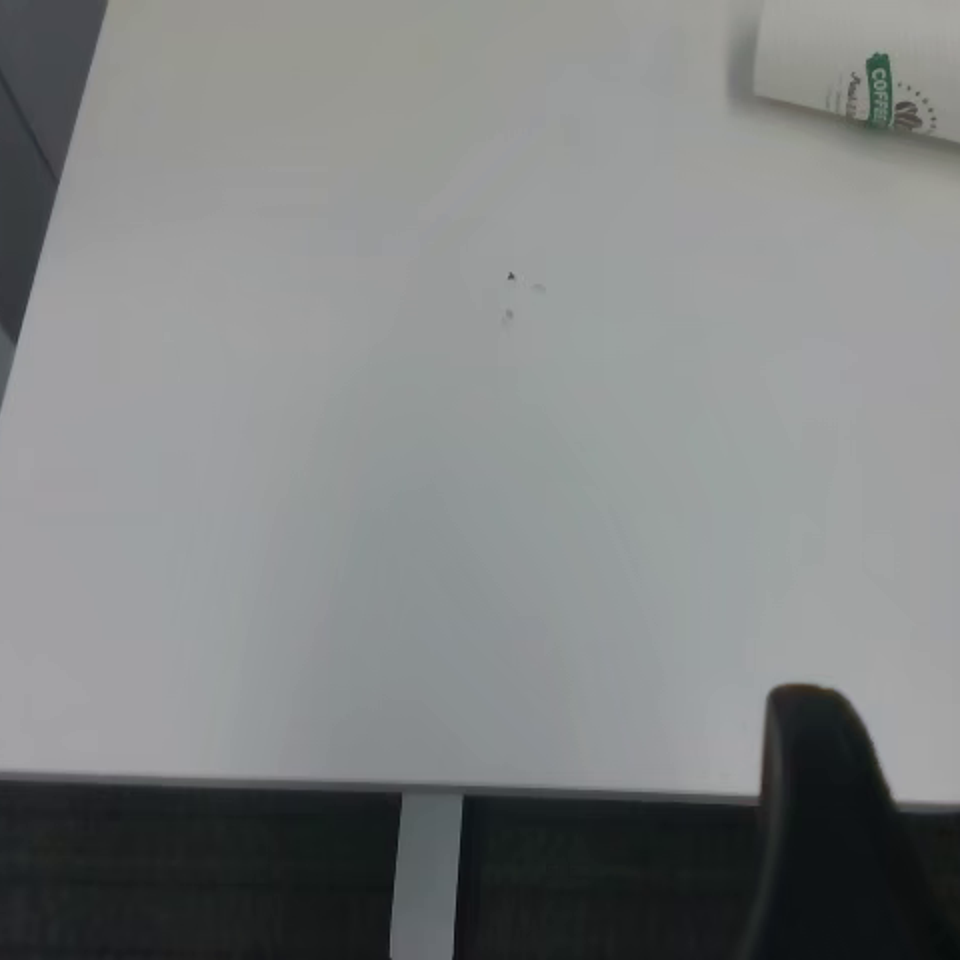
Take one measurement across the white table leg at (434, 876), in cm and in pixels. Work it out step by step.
Real size ≈ 6.6 cm
Endpoints: (394, 875), (457, 878)
Size in the image = √((457 - 394)² + (878 - 875)²) = 63 px
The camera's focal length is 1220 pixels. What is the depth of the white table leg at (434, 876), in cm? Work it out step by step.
Depth = focal length · real size / size in the image = 1220 · 6.6 / 63 = 127.8 cm
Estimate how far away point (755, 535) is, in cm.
51.6
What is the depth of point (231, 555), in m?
0.512
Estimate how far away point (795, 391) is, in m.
0.547
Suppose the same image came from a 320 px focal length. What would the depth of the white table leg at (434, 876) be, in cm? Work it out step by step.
Depth = focal length · real size / size in the image = 320 · 6.6 / 63 = 33.5 cm
